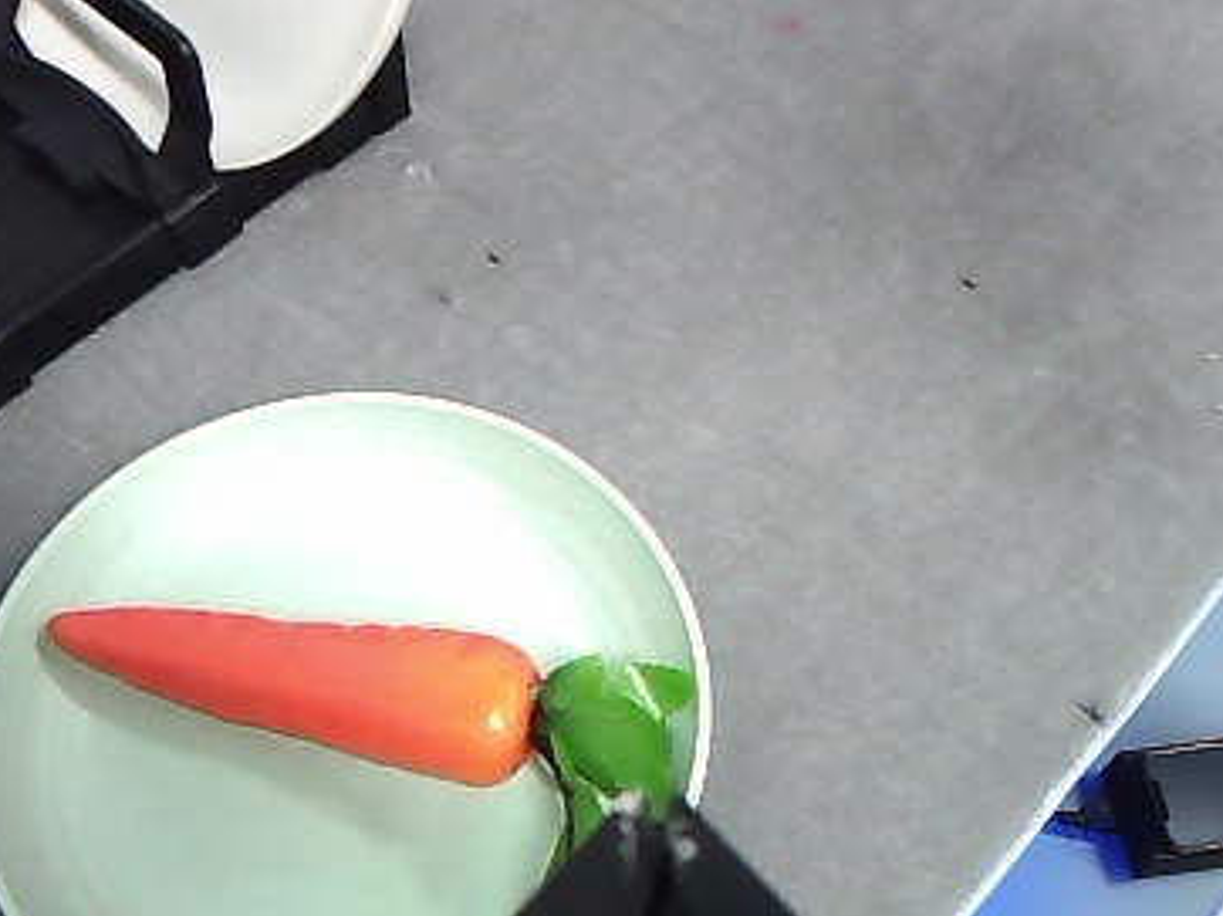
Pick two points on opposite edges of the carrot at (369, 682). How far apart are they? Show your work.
Actual span ~ 13.4 cm
Edge pixels: (76, 609), (532, 723)
Span in pixels = sqrt((532 - 76)**2 + (723 - 609)**2) = 470 px
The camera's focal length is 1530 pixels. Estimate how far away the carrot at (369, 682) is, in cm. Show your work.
Depth = focal length * actual span / span in pixels = 1530 * 13.4 / 470 = 43.6 cm
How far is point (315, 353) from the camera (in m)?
0.50
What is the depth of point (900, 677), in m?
0.45
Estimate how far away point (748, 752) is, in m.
0.44
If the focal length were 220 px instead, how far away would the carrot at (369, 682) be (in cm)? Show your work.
Depth = focal length * actual span / span in pixels = 220 * 13.4 / 470 = 6.3 cm
